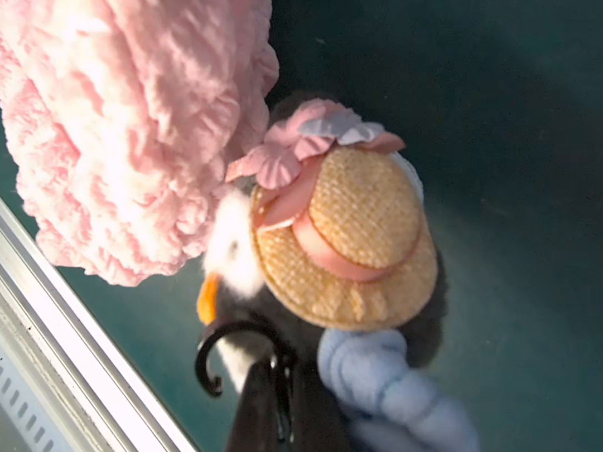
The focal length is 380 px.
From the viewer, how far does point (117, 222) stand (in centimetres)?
12.2

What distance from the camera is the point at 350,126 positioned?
9.7 cm

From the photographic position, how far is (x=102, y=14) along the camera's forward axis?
0.070 m

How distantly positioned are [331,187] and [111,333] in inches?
8.40

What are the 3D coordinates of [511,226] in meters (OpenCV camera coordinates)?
(0.085, -0.001, 0.164)

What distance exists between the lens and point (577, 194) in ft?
0.509

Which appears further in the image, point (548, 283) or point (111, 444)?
point (111, 444)

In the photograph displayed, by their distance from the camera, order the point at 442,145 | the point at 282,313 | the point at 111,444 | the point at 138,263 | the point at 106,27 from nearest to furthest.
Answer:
1. the point at 106,27
2. the point at 282,313
3. the point at 138,263
4. the point at 442,145
5. the point at 111,444

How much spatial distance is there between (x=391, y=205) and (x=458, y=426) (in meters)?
0.043

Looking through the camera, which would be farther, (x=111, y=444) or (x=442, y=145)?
(x=111, y=444)

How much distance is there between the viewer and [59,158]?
0.116m

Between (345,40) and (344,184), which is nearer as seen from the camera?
(344,184)

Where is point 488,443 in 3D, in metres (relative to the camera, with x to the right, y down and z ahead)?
(0.080, 0.087, 0.186)

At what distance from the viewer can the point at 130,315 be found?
0.770 ft

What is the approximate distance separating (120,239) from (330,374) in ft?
0.273

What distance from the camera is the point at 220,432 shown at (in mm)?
230

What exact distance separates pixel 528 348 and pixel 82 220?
18.3cm

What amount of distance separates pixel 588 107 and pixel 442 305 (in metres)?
0.092

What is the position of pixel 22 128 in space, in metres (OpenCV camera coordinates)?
(-0.093, -0.030, 0.113)

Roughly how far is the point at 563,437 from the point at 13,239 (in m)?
0.332

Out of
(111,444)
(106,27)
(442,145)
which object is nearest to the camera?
(106,27)

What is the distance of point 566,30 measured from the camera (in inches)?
5.66

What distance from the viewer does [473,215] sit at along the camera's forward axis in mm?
167
